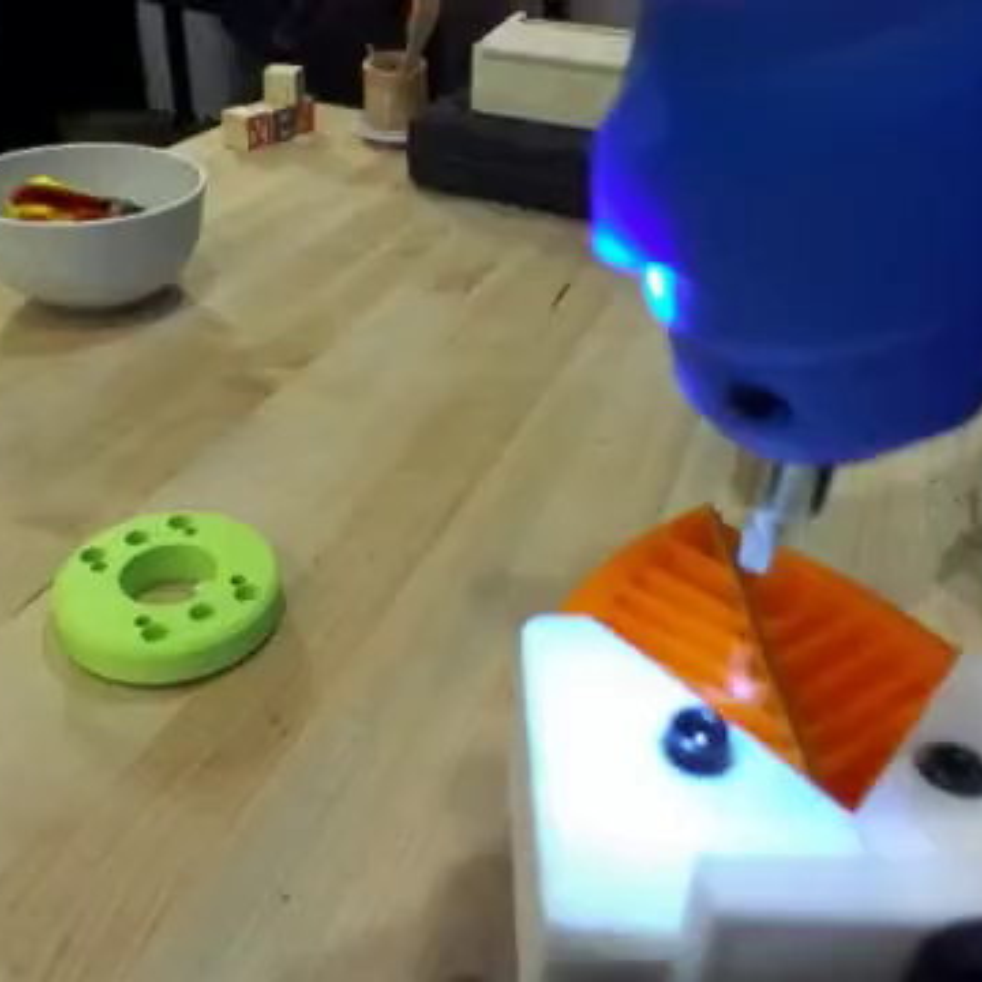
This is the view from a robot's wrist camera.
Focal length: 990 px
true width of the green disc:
8.7 centimeters
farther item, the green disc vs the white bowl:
The white bowl
